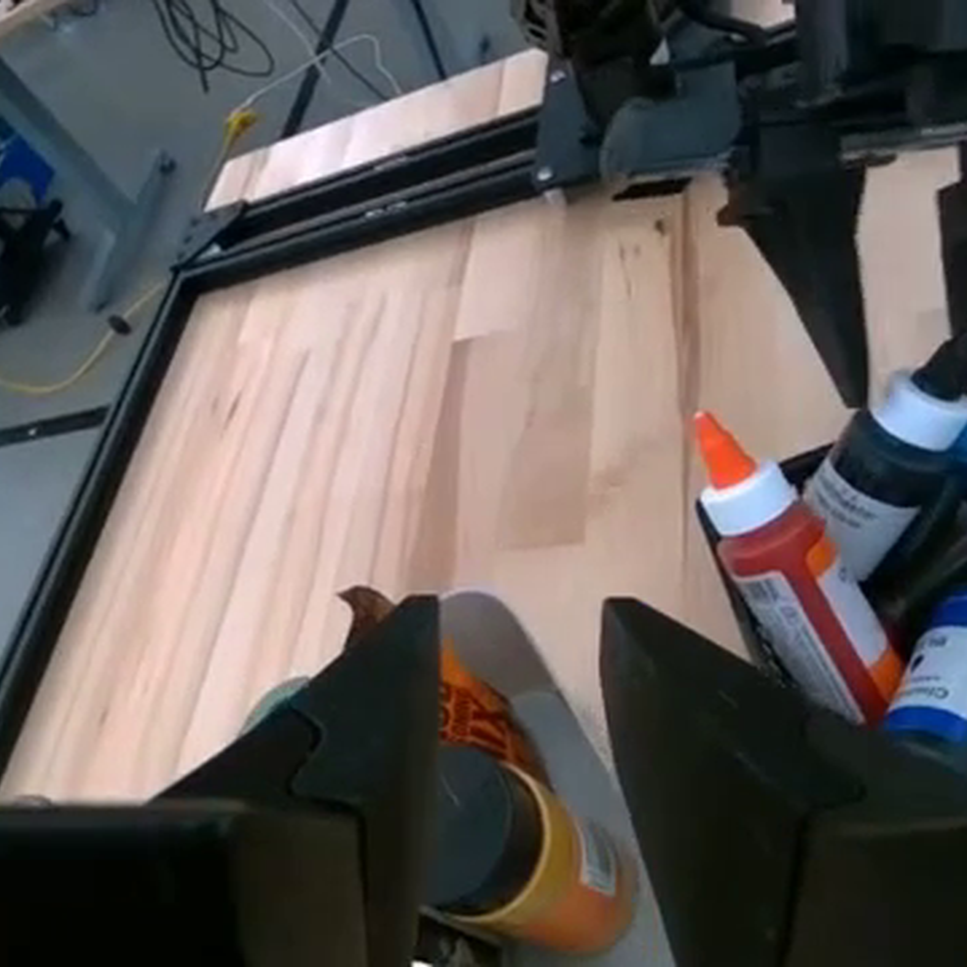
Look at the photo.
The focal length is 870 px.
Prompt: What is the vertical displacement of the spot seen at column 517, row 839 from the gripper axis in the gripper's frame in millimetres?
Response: down by 116 millimetres

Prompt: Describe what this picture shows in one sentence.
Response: A black two-fingered gripper is held over a light wooden tabletop with a black frame, with an orange container between its fingers and several bottles in a dark holder on the right.

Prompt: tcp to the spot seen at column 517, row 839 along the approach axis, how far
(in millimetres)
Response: 95 millimetres

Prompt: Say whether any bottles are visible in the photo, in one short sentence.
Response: Yes, there are bottles in view.

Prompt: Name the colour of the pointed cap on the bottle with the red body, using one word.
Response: Orange

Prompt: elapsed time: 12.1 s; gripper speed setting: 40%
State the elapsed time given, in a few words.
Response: 12.1 s

